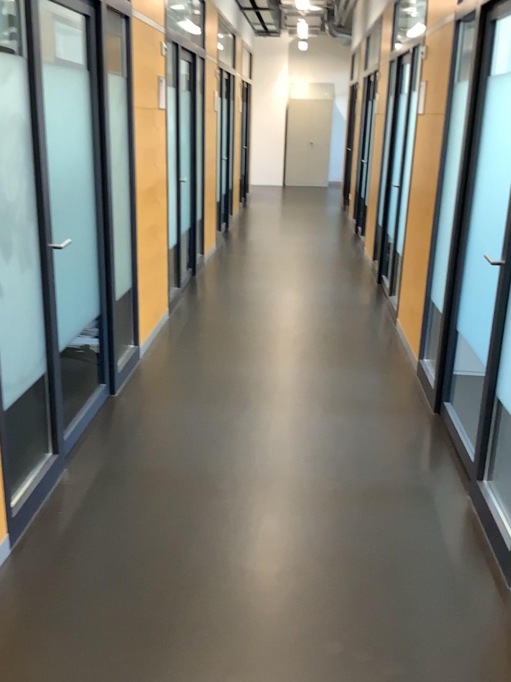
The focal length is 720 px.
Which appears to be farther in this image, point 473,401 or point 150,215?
point 150,215

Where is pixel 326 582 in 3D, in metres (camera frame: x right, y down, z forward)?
(0.25, 0.84, 2.53)

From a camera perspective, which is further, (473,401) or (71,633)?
(473,401)

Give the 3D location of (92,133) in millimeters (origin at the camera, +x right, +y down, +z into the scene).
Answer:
(-833, -1059, 3662)

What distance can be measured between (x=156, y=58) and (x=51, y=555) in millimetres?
3551

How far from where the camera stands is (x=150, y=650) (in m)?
2.17

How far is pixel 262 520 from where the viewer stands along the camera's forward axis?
9.49 ft

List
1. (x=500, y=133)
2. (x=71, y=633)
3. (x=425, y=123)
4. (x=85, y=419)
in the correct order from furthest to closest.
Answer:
(x=425, y=123) > (x=85, y=419) > (x=500, y=133) > (x=71, y=633)

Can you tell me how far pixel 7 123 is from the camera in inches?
98.9

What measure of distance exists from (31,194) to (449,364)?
2.27 metres

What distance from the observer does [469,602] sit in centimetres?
245

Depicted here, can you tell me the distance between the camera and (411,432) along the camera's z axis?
147 inches

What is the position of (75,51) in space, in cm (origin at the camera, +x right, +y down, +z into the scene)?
(-86, -137, 341)

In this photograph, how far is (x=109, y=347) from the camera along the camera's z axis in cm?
404

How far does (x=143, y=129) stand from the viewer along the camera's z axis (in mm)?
4676

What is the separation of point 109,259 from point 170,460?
122 centimetres

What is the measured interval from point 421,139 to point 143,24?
1902mm

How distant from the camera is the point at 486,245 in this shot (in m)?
3.08

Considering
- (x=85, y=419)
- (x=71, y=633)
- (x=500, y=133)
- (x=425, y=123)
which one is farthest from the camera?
(x=425, y=123)

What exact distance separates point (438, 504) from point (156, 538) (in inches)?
47.0

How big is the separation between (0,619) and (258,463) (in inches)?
55.0

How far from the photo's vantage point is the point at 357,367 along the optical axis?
462 cm
